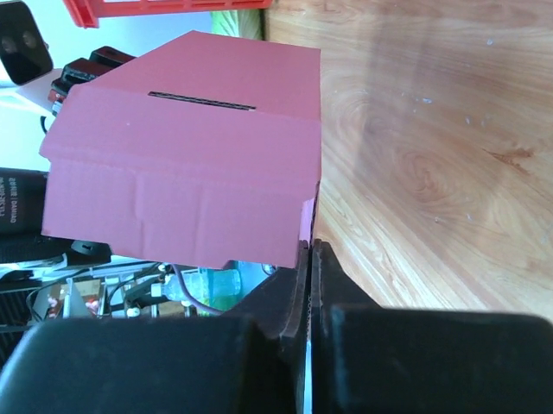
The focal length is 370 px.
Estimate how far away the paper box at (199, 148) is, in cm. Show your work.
Physical size ≈ 8.0 cm
Edges: (49, 130), (321, 164)
Size in the image = √((321 − 49)² + (164 − 130)²) = 274 px
Distance = focal length × physical size ÷ size in the image = 370 × 8.0 ÷ 274 = 10.8 cm
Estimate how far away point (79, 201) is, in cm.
10.8
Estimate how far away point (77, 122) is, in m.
0.110
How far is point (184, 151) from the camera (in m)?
0.110
